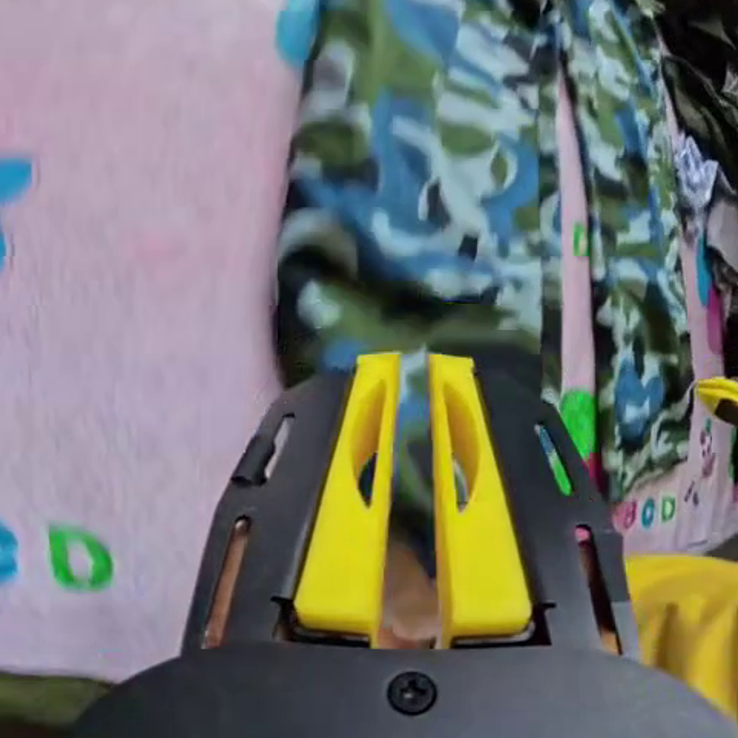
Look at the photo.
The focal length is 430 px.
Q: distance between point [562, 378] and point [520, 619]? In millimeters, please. About 326 mm.
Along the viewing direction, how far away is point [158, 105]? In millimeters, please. About 207 mm.
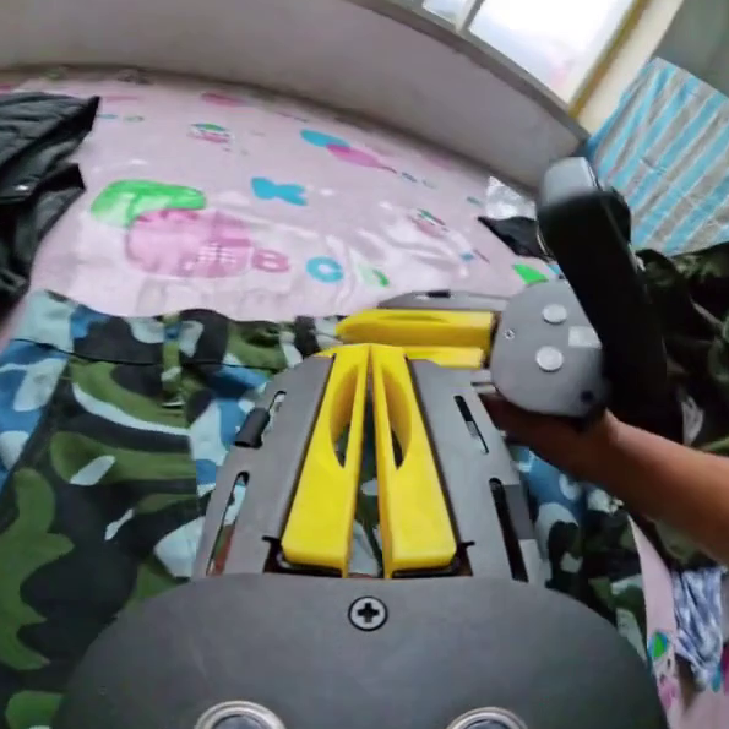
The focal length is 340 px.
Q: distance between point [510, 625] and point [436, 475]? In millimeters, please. About 38 mm.
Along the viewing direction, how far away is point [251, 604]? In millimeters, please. About 48 mm.
